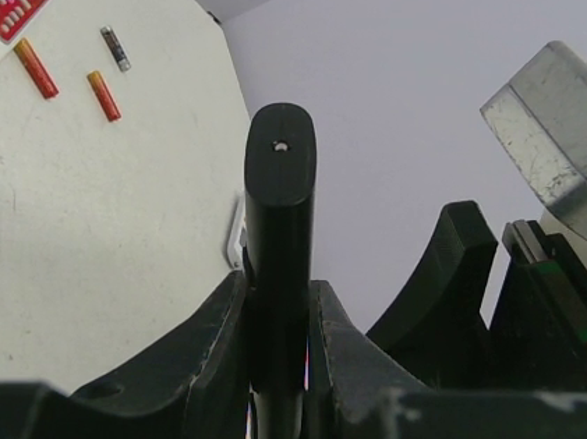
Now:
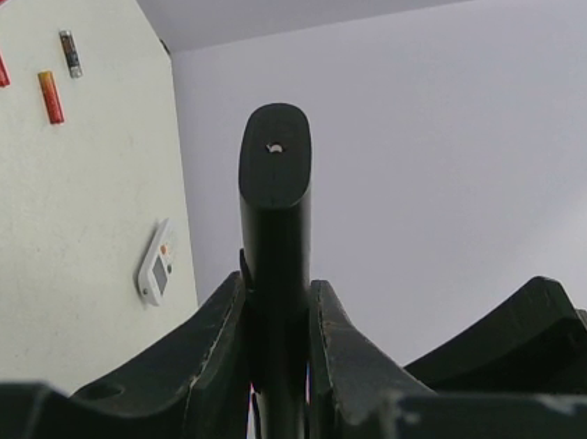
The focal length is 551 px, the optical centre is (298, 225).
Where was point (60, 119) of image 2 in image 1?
[117, 114]
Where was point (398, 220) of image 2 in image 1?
[484, 144]
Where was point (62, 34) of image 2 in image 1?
[103, 31]
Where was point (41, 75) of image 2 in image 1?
[89, 77]
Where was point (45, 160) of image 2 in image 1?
[110, 158]
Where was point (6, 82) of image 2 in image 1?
[55, 92]
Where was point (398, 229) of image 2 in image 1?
[486, 153]
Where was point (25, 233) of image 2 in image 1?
[104, 232]
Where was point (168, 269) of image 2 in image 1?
hidden
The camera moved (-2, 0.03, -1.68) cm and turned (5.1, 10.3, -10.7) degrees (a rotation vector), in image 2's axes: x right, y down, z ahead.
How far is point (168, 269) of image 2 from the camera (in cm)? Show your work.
In image 1: hidden, so can't triangulate
Estimated depth ≈ 66.4 cm
